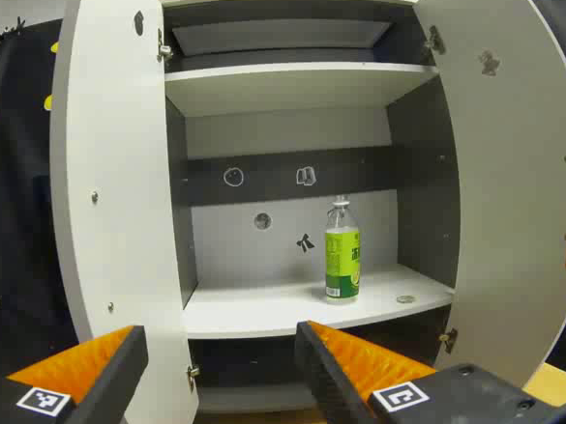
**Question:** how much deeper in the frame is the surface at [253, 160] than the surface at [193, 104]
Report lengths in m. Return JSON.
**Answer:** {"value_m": 0.132}

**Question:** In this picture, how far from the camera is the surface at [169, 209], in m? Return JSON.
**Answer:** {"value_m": 0.404}

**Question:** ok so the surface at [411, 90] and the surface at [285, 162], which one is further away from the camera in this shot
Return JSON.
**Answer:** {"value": "surface at [285, 162]"}

